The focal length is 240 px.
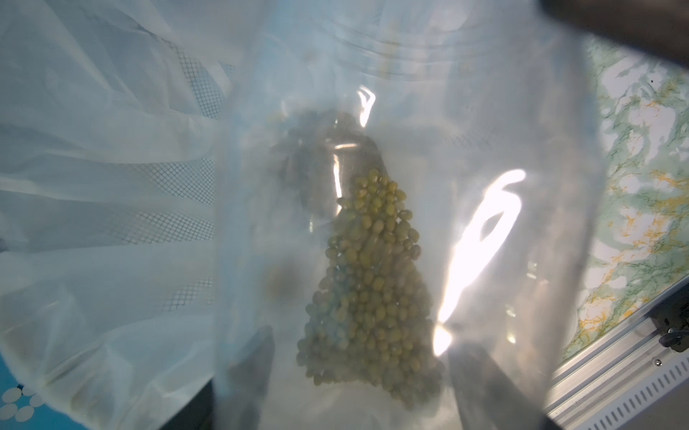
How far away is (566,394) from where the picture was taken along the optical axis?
380mm

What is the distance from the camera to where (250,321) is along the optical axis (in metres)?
0.142

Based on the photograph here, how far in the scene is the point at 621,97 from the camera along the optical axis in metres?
0.370

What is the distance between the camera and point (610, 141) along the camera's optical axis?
37.1 cm

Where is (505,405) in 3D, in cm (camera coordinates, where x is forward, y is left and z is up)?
(6.0, -3.7, -4.8)

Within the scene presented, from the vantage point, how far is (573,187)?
0.366m

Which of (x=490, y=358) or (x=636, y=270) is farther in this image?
(x=636, y=270)

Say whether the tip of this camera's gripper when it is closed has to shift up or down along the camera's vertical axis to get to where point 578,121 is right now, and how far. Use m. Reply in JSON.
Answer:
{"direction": "up", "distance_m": 0.164}

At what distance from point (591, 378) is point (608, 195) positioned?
0.273 metres

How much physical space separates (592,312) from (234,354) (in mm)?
507

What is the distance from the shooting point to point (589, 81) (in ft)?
1.202

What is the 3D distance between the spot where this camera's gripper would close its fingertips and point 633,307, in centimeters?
53.4

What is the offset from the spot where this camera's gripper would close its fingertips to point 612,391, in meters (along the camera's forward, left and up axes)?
(0.286, -0.404, -0.233)

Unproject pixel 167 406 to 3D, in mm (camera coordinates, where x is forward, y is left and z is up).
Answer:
(122, 96, -97)

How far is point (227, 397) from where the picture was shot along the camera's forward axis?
67 mm

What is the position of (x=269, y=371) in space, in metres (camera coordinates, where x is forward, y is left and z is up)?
(0.103, 0.037, -0.068)

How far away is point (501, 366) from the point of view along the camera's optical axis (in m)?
0.338

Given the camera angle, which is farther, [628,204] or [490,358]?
[628,204]

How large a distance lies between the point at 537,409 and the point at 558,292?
17.8 centimetres

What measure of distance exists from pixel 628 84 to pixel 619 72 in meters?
0.023

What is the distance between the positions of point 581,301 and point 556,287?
0.058m

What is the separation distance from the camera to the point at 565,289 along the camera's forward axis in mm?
370

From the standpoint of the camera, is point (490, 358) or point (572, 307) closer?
point (490, 358)

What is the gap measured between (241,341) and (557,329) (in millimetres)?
453
